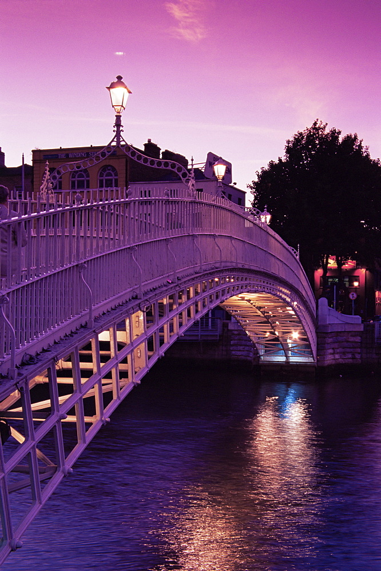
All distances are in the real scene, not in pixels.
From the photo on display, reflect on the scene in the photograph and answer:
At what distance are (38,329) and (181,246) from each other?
283 inches

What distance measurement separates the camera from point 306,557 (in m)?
13.4

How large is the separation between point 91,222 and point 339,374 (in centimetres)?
2918

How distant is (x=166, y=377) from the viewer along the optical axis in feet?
115

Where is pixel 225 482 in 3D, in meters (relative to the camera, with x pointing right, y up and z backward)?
(0.80, -4.48, -18.33)

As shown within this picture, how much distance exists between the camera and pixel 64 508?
15.2 m

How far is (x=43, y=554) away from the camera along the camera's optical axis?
41.1 ft

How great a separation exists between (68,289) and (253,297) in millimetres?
19549

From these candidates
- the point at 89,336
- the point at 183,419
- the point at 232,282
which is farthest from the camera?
the point at 183,419

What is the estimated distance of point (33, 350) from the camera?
830 centimetres

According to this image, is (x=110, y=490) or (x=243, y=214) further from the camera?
(x=243, y=214)

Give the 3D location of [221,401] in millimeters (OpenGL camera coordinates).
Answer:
(1114, -4236, -29312)

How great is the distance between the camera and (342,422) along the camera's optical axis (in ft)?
86.0

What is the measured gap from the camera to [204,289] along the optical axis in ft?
64.8

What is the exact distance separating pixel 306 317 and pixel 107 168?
17763 mm

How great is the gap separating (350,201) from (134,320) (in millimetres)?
40406

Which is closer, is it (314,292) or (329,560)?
(329,560)

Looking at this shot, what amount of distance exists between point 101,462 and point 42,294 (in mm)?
11212

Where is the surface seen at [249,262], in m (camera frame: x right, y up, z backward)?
(1.66, 0.64, -22.75)

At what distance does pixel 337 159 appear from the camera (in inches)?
2047

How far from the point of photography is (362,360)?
3859 cm

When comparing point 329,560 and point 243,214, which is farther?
point 243,214

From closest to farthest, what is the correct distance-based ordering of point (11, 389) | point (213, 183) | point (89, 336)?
1. point (11, 389)
2. point (89, 336)
3. point (213, 183)
